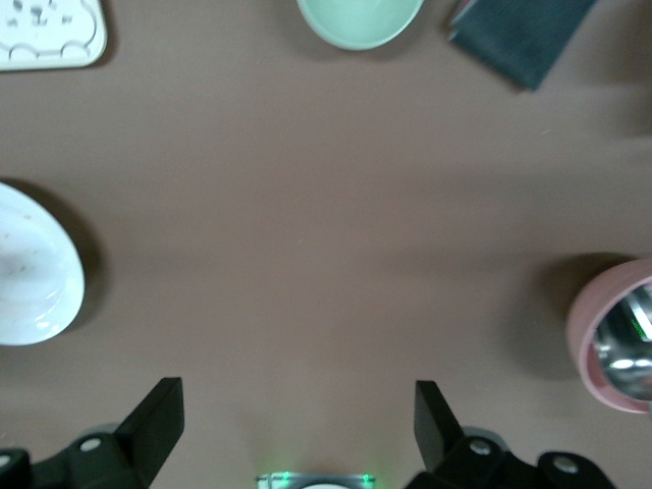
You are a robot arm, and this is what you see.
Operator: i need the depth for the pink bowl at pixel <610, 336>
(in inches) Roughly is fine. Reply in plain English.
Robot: Around 19 in.
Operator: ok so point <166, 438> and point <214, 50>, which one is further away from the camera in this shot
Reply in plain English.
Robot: That would be point <214, 50>.
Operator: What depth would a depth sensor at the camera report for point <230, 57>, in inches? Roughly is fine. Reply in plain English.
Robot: The depth is 17 in.
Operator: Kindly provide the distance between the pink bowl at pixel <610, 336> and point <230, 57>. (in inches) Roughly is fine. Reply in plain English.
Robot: Best guess: 22 in.
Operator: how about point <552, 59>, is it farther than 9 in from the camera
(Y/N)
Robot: Y
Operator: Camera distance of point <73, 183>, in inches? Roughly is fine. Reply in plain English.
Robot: 19 in or so.
